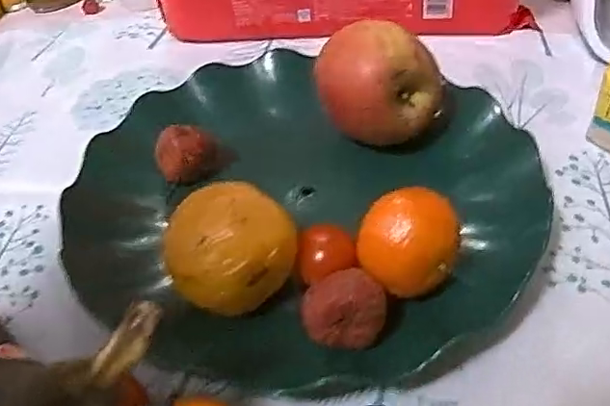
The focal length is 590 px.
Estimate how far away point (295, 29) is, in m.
0.427
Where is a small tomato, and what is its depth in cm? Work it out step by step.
Position in the image: (323, 249)
Edge pixels: (297, 262), (353, 239)
Size in the image = sqrt((353 - 297)^2 + (262 - 239)^2) = 61 px
Real size ≈ 2.6 cm
Distance from the camera = focal length * real size / size in the image = 590 * 2.6 / 61 = 25.1 cm
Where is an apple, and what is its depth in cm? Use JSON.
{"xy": [378, 80], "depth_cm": 28.2}
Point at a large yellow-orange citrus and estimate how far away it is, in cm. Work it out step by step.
Position in the image: (229, 246)
Edge pixels: (185, 300), (271, 198)
Size in the image = sqrt((271 - 185)^2 + (300 - 198)^2) = 133 px
Real size ≈ 5.4 cm
Distance from the camera = focal length * real size / size in the image = 590 * 5.4 / 133 = 24.0 cm
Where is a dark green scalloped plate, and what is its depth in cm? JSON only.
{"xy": [508, 184], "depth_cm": 27.7}
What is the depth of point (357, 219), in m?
0.283
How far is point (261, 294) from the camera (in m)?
0.237
